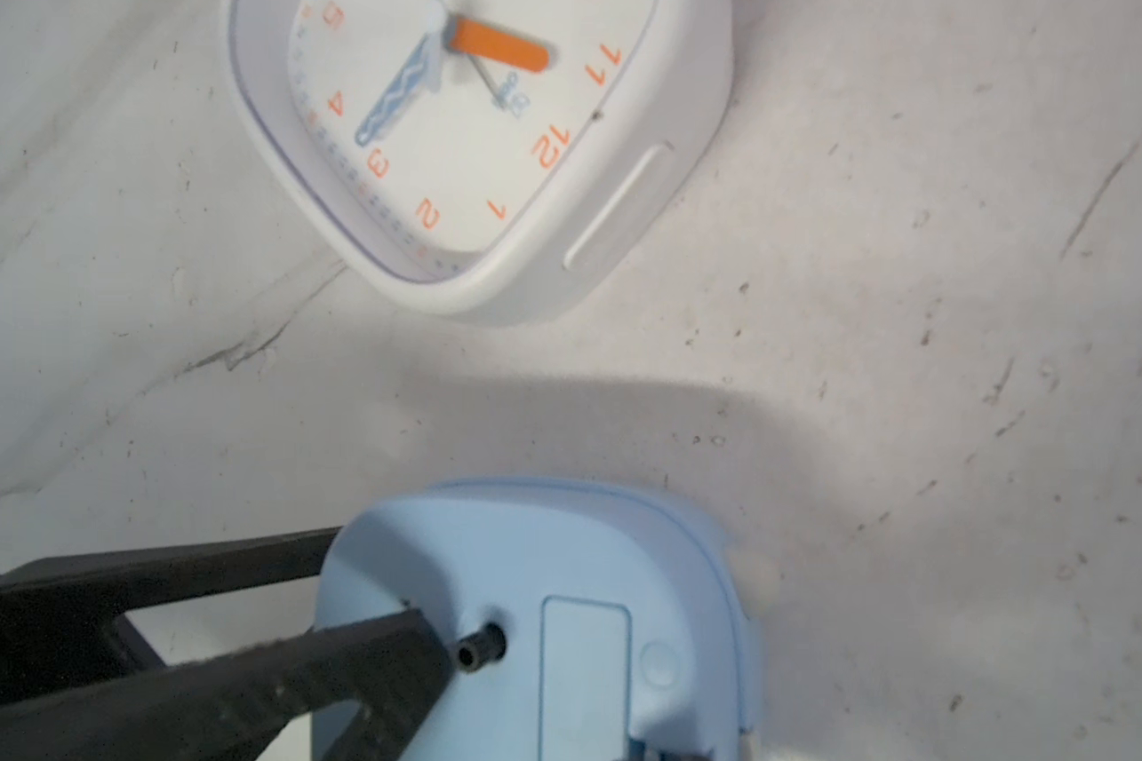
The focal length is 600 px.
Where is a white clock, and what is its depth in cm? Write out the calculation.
Pixel: (480, 84)
Edges: (247, 126), (716, 126)
Size in the image = 716 - 247 = 469 px
Actual size ≈ 9.7 cm
Distance from the camera = focal length · actual size / size in the image = 600 · 9.7 / 469 = 12.4 cm
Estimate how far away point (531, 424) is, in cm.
15.1
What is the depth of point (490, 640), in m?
0.106
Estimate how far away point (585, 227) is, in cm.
11.3
